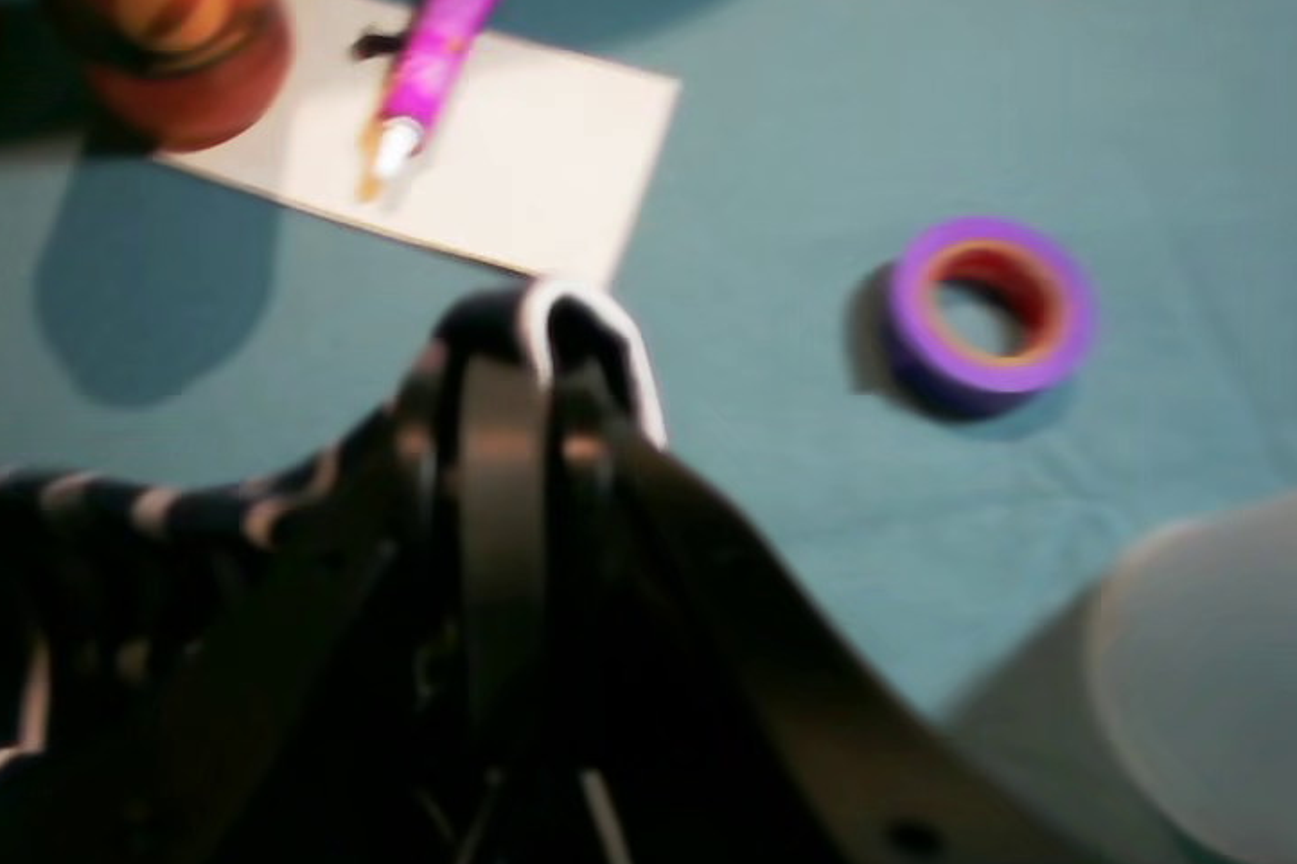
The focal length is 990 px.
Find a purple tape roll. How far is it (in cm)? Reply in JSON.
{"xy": [985, 254], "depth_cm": 25.3}
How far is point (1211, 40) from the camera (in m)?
0.292
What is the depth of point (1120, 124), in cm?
28.2
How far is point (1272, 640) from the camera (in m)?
0.180
